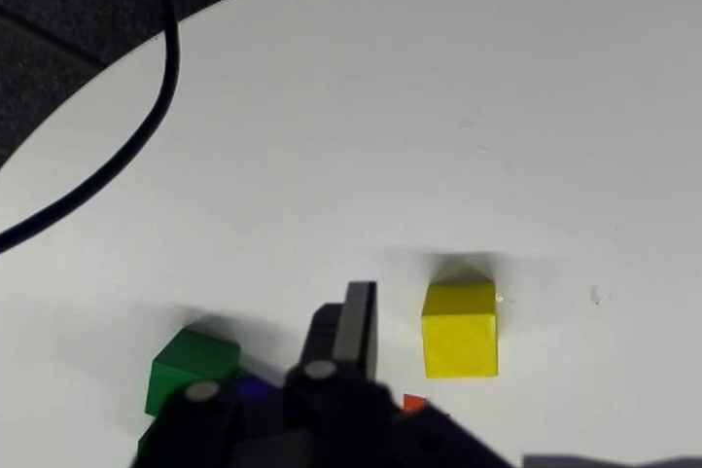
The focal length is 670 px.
the yellow cube @ (459,306) est. width ... 5 cm.
sensor-to-green cube @ (195,358) distance ... 50 cm.
the yellow cube @ (459,306) depth ... 45 cm.
true distance the yellow cube @ (459,306) to the green cube @ (195,358) ... 20 cm.
